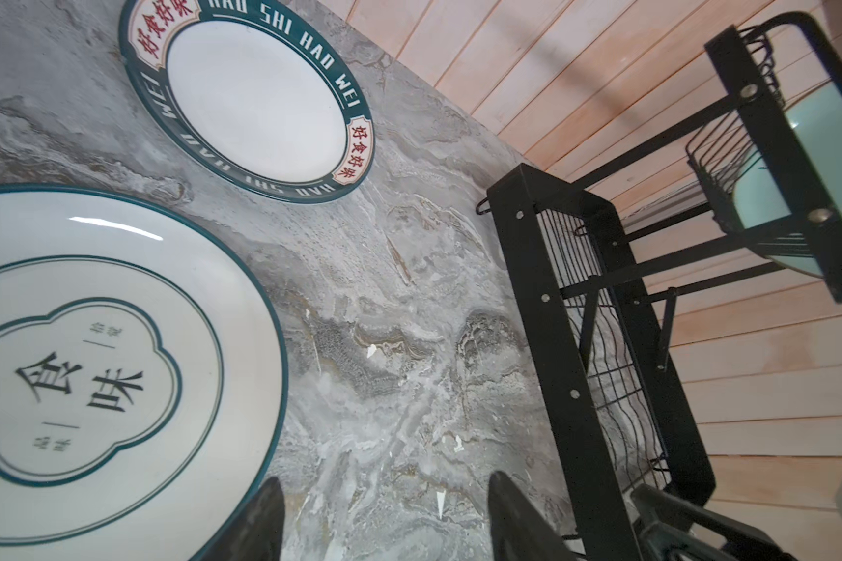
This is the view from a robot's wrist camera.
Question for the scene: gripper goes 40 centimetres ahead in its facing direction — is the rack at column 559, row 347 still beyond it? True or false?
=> false
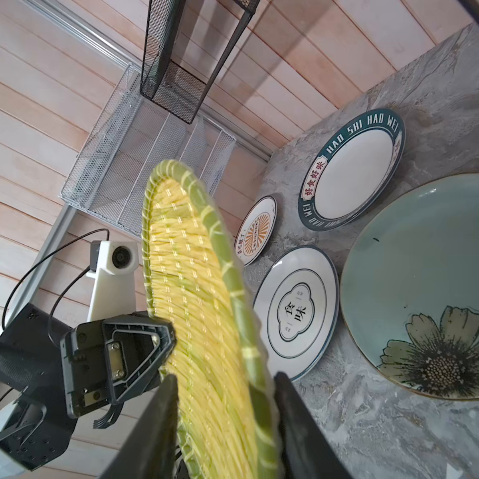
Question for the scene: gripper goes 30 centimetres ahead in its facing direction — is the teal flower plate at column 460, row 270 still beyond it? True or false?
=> false
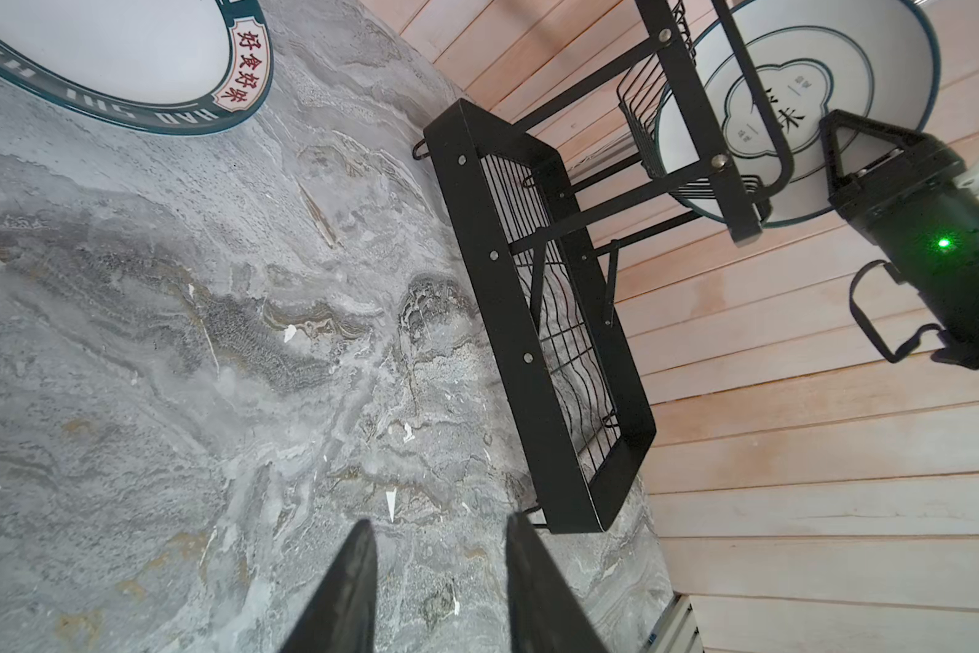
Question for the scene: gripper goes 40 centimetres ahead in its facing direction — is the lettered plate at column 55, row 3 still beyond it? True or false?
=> false
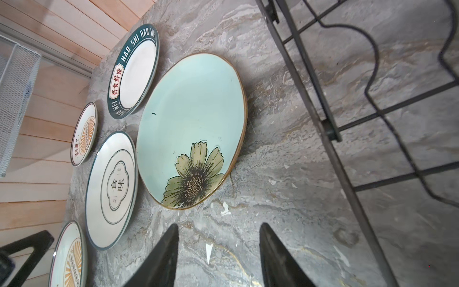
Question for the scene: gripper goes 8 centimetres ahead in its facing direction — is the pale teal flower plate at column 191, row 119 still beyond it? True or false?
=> true
